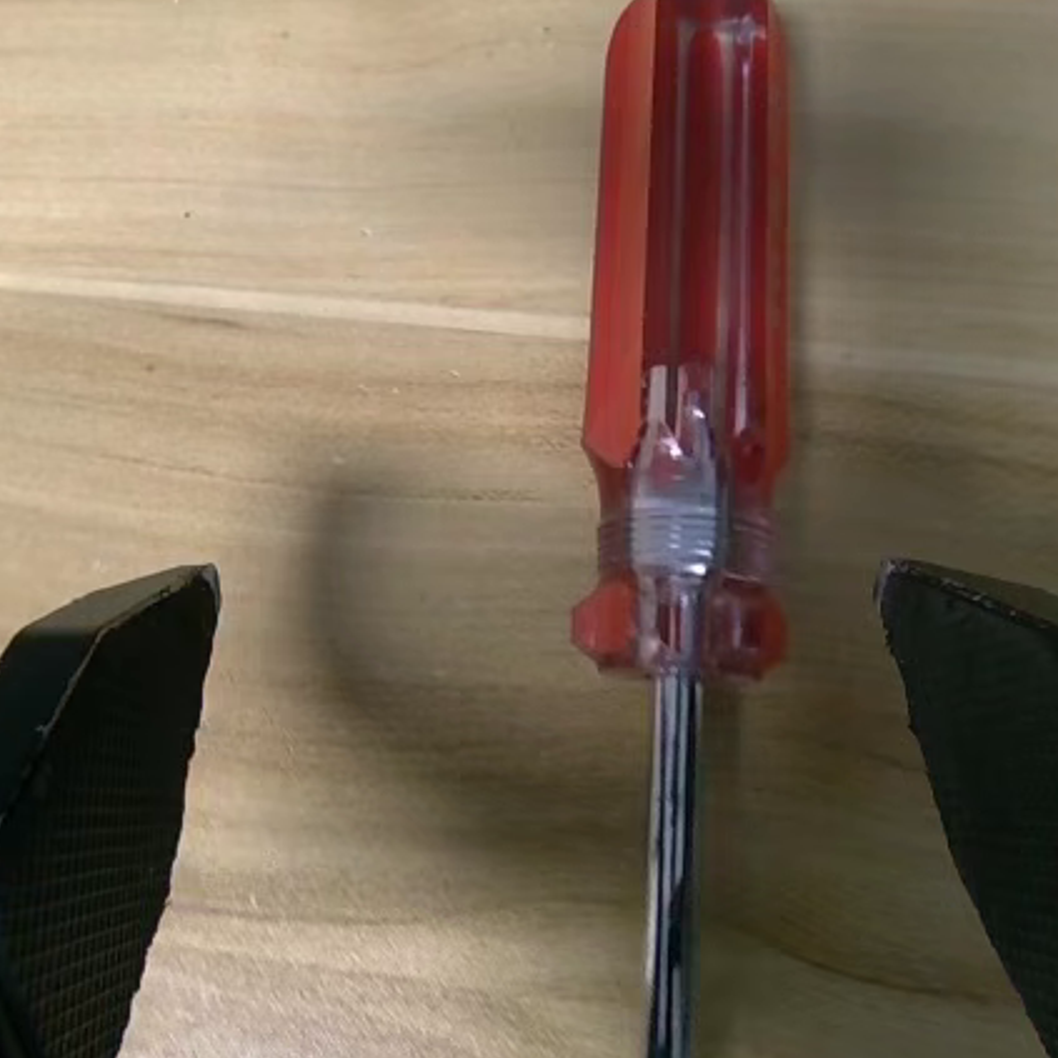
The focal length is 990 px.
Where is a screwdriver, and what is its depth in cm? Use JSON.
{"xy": [686, 413], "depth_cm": 11.1}
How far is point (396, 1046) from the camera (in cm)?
11.1
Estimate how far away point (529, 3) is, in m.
0.15
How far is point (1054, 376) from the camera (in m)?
0.13
